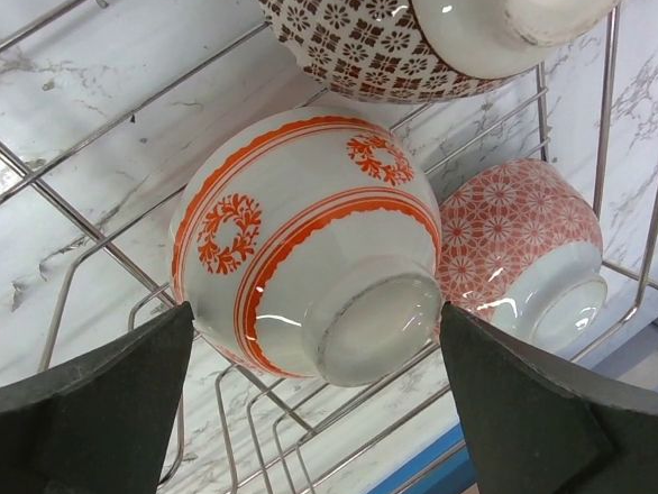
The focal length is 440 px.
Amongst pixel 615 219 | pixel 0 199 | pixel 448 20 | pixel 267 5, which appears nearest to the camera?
pixel 448 20

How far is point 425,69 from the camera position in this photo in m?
0.120

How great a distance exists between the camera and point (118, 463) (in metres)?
0.094

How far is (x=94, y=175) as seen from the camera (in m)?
0.164

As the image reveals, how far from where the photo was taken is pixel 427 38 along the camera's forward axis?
11.1cm

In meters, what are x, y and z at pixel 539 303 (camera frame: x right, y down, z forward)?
(0.095, 0.026, 0.198)

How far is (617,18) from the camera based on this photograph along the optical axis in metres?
0.228

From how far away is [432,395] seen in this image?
38.2cm

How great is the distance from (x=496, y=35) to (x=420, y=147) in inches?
4.59

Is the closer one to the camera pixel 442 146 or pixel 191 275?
pixel 191 275

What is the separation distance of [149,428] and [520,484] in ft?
0.291

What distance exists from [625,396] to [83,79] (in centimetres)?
17.2

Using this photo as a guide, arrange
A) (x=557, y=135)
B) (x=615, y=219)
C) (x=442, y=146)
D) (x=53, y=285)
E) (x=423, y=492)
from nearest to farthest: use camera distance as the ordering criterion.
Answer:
(x=53, y=285) < (x=442, y=146) < (x=557, y=135) < (x=615, y=219) < (x=423, y=492)

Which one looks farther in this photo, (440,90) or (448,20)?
(440,90)

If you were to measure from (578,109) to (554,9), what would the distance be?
0.604ft

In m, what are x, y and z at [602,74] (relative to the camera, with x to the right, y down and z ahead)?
(0.158, -0.100, 0.257)

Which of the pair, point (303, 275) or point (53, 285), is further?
point (53, 285)

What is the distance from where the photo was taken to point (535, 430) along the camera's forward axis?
0.084m

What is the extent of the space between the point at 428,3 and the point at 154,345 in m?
0.109

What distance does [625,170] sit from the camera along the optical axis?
0.322m

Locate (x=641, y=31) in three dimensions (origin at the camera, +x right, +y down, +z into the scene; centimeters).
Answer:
(17.6, -12.1, 25.1)

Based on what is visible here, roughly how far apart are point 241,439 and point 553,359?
0.826 ft

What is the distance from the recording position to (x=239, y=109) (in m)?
0.175
